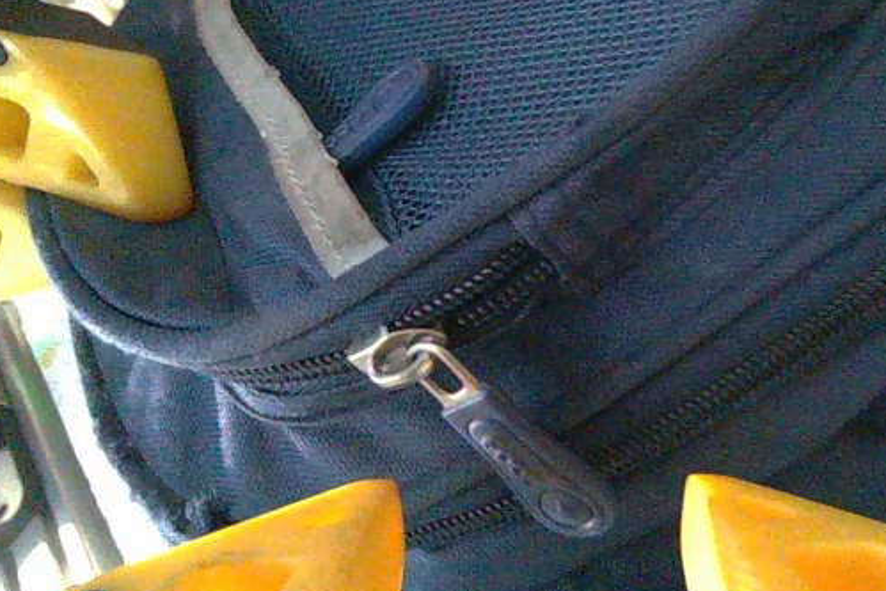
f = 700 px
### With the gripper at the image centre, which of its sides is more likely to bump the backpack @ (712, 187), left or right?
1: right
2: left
1: right

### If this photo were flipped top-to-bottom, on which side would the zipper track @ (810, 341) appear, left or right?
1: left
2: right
2: right

